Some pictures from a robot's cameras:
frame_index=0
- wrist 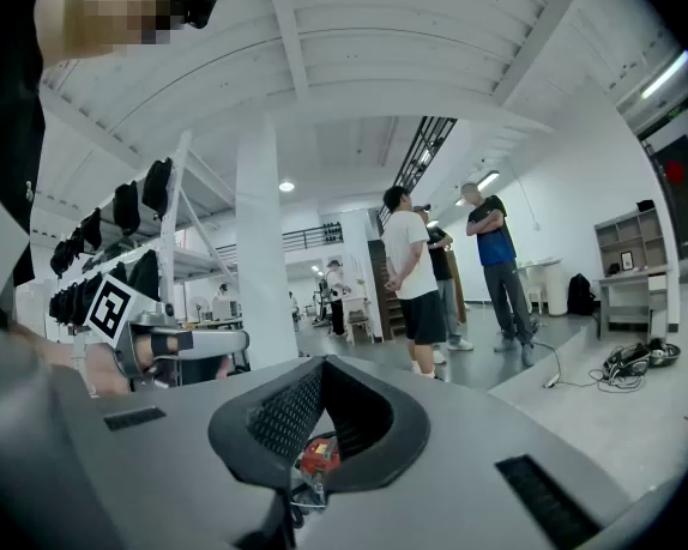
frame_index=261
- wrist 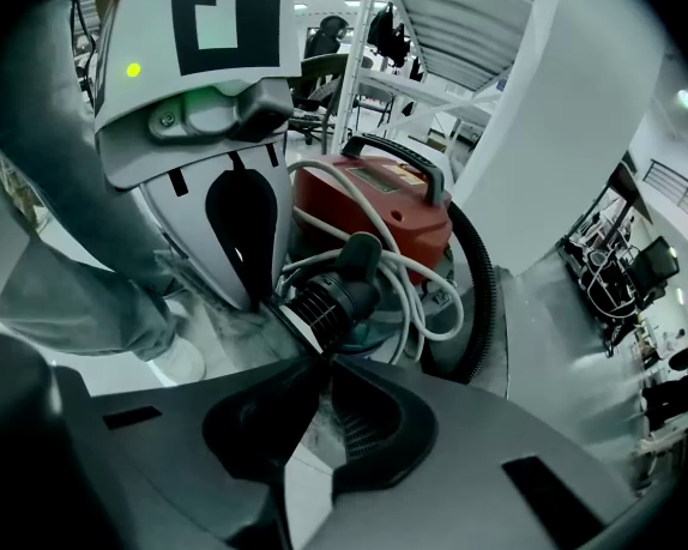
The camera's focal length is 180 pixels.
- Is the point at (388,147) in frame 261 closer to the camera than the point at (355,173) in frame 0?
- Yes.
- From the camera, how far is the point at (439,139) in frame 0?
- Roughly 2.75 meters.
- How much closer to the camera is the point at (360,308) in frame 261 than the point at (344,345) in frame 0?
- 2.84 meters.
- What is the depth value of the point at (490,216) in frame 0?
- Roughly 1.50 meters.
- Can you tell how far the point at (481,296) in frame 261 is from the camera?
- Roughly 0.27 meters.
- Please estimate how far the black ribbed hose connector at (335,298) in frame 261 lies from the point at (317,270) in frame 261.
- Roughly 0.04 meters.
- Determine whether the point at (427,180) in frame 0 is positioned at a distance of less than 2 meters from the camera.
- No.
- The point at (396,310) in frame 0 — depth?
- Roughly 3.46 meters.
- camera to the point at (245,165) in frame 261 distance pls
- Roughly 0.09 meters.
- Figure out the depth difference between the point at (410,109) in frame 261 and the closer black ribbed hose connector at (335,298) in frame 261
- Roughly 1.57 meters.
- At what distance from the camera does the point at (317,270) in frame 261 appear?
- Roughly 0.17 meters.
